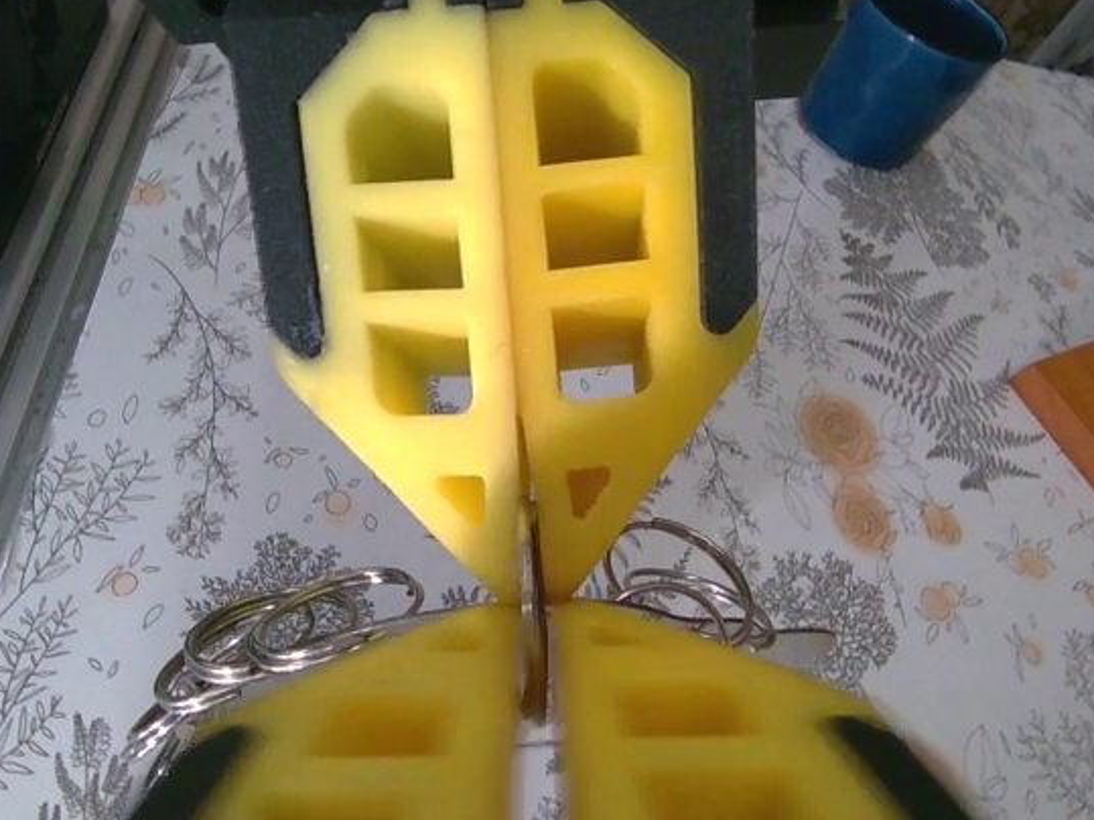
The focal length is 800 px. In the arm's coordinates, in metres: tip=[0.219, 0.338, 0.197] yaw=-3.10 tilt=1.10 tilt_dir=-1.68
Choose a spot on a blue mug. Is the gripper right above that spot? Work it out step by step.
Blue mug: pixel (916, 43)
Where the gripper would land: (537, 634)
Error right in the picture ≈ 0.241 m
Error up in the picture ≈ 0.340 m
Picture right, in the arm's axes = (cos(yaw), sin(yaw)) = (cos(-3.10), sin(-3.10)) = (-0.999, -0.042)
Picture up, in the arm's axes = (-sin(yaw), cos(yaw)) = (0.042, -0.999)
Move = error right · picture right + error up · picture up = 0.241 · (-0.999, -0.042) + 0.340 · (0.042, -0.999) = (-0.226, -0.350) m
New position = tip + move = (0.219, 0.338) + (-0.226, -0.350) = (-0.007, -0.012) m
Length of the move = √((-0.226)² + (-0.350)²) = 0.417 m
Lined up (within 0.02 m)? 0.417 ≥ 0.02, so no
